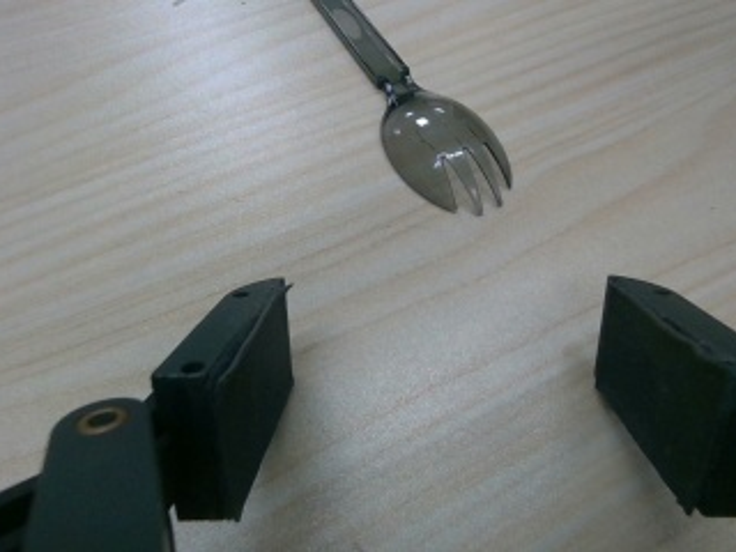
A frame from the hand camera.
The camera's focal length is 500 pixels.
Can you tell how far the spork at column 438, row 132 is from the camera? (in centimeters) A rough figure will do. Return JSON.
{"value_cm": 14}
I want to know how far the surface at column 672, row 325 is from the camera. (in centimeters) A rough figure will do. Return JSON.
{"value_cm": 7}
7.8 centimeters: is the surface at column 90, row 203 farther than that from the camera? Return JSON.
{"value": true}
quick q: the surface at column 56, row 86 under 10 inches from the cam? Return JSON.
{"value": true}
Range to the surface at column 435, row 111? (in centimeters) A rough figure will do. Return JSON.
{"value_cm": 14}
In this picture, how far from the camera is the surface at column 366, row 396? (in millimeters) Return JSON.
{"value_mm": 106}
